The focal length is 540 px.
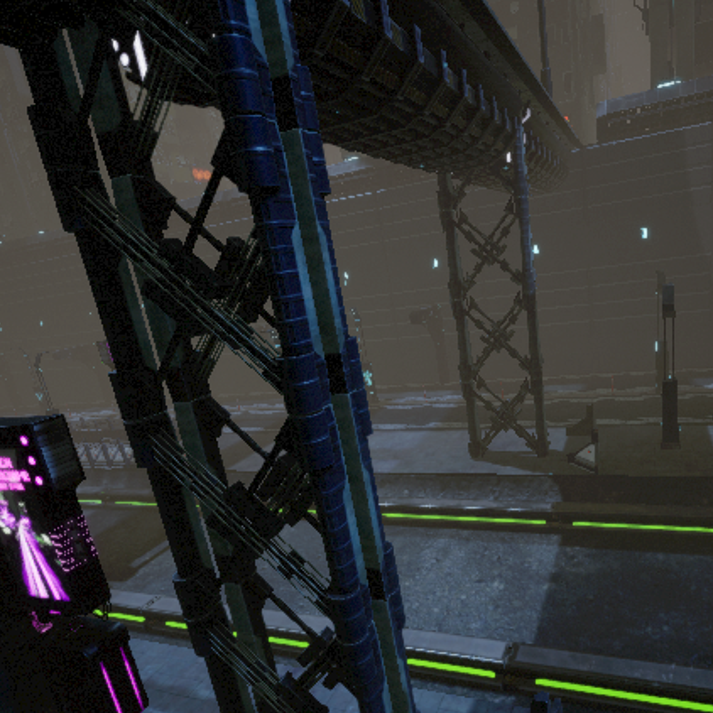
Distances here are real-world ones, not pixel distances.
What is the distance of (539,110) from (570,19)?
22563 mm

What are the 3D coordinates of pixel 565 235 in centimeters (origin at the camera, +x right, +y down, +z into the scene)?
(1156, -650, 2943)

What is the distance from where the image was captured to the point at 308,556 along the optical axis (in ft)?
56.6

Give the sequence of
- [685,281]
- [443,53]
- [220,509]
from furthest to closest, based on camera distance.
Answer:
1. [685,281]
2. [443,53]
3. [220,509]

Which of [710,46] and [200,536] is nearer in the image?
[200,536]

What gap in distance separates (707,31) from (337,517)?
39853mm

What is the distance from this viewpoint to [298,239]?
6.14 meters

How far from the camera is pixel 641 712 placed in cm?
865

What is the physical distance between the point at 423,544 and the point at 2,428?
11.9 metres

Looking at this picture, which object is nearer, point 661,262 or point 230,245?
point 230,245

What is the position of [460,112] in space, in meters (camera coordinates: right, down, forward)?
(2.44, -5.41, 12.77)

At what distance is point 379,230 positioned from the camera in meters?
34.3

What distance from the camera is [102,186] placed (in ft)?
23.9

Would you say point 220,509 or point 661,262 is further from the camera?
point 661,262

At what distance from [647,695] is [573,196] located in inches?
1003

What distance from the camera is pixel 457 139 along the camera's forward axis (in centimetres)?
1354

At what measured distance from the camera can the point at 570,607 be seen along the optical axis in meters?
12.1

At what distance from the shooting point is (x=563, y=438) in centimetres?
2054

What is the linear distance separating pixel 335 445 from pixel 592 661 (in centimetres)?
742

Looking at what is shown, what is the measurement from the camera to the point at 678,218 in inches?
1051

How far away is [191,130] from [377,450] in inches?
2613

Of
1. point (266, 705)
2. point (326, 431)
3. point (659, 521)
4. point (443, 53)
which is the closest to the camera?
point (326, 431)

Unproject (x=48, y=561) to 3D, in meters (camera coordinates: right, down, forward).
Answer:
(-4.89, 3.36, 9.03)
